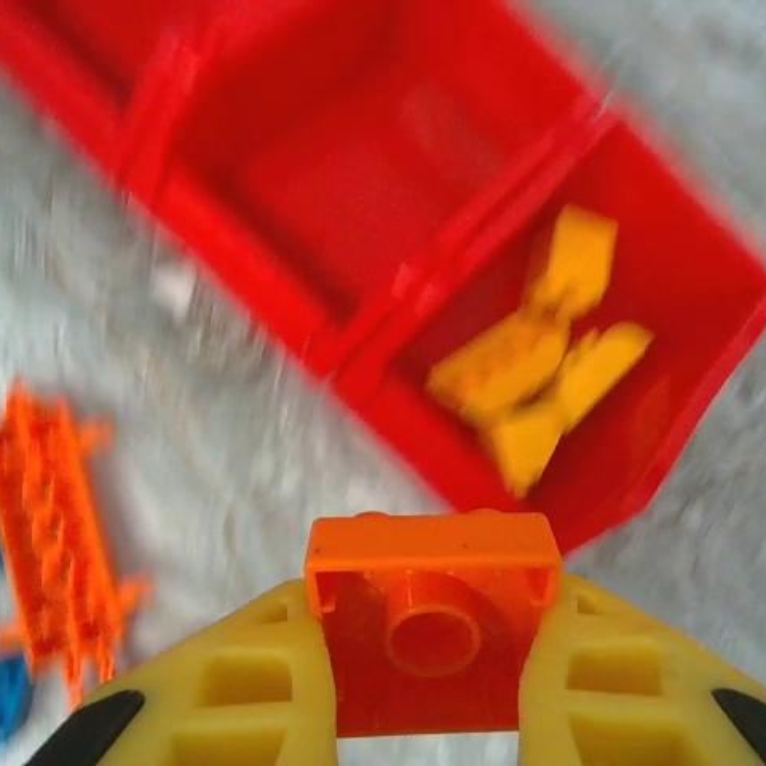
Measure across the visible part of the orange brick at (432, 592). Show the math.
Actual span ~ 3.1 cm
Edges: (431, 516), (434, 732)
Span in the image = sqrt((434 - 431)**2 + (732 - 516)**2) = 216 px
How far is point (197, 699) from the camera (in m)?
0.062
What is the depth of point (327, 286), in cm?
30.4
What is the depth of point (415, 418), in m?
0.259
